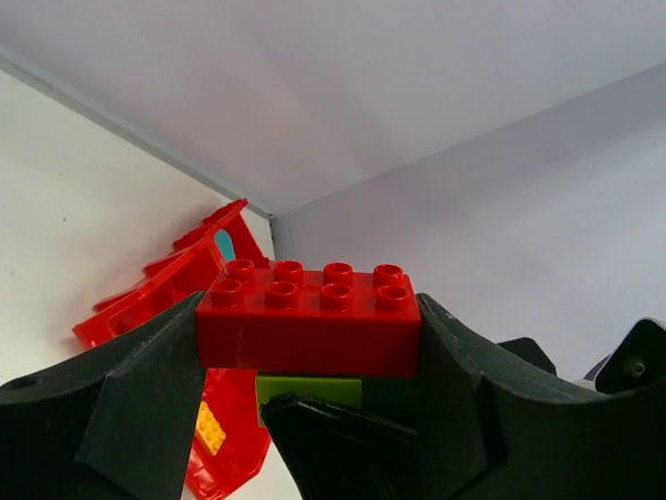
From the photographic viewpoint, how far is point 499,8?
0.56 meters

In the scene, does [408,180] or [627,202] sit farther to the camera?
[408,180]

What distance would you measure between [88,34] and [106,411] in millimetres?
520

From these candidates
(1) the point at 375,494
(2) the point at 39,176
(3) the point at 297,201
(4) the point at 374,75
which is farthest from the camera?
(3) the point at 297,201

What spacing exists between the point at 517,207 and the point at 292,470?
712mm

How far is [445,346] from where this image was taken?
9.7 centimetres

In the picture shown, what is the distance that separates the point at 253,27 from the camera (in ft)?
1.66

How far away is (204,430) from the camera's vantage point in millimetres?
512

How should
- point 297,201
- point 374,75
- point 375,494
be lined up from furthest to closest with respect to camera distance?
1. point 297,201
2. point 374,75
3. point 375,494

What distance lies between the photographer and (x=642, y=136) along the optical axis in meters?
0.70

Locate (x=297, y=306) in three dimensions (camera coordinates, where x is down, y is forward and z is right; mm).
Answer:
(16, 124, -10)

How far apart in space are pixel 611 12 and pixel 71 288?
75.4 cm

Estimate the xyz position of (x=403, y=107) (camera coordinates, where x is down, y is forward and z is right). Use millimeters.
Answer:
(-225, 697, 111)

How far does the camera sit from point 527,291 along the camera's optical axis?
71.0cm

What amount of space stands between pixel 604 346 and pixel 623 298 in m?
0.08

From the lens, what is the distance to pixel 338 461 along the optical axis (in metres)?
0.13

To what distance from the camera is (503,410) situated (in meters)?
0.06

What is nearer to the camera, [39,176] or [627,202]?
[39,176]

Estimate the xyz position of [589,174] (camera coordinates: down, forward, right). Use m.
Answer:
(-0.122, 0.717, 0.415)

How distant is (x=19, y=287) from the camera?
0.38m

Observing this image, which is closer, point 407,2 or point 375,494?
point 375,494

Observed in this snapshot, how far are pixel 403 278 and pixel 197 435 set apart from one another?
0.45 m

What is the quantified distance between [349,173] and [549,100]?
1.206 feet
